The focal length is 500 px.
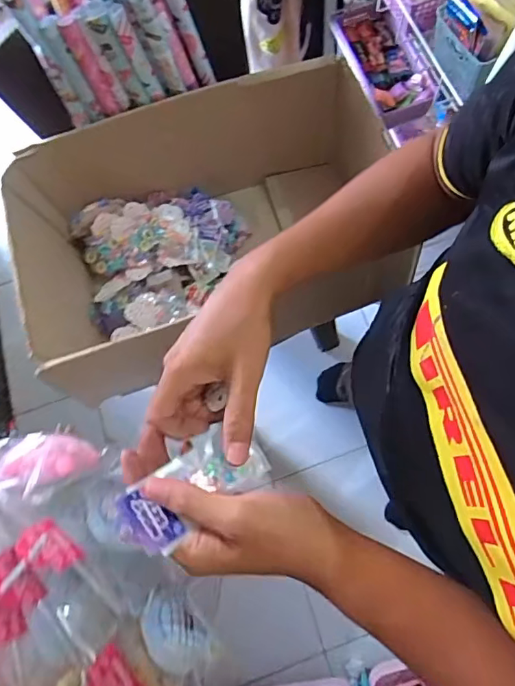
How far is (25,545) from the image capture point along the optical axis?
1.405ft

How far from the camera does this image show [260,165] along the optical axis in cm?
99.7

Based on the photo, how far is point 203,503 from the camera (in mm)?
364

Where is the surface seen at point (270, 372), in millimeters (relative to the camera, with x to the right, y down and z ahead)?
(39, 71, 1405)

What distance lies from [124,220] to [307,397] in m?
0.723

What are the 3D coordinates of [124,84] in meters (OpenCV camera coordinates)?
(-0.199, -0.386, 0.711)

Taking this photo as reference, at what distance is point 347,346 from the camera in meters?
1.417

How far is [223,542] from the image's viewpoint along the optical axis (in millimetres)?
363

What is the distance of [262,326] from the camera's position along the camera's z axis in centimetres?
39.5

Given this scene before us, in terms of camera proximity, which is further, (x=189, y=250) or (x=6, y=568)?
(x=189, y=250)

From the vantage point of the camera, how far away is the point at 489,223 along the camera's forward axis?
261mm

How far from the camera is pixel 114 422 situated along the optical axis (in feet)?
4.743

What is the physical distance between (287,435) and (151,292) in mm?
619

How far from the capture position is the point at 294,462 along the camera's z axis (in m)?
1.367

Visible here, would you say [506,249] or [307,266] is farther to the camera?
[307,266]

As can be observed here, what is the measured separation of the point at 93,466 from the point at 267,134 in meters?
0.654

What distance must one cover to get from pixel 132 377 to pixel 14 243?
269 millimetres

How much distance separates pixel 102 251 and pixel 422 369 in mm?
714

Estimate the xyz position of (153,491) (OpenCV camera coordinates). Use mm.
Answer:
(-69, 97, 373)

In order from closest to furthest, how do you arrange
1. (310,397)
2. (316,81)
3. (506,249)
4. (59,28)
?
(506,249)
(59,28)
(316,81)
(310,397)

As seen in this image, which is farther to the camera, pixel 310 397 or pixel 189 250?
pixel 310 397

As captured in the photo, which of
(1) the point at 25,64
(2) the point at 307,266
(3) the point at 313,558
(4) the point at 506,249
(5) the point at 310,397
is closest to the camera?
(4) the point at 506,249

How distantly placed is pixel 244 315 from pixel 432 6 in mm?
518
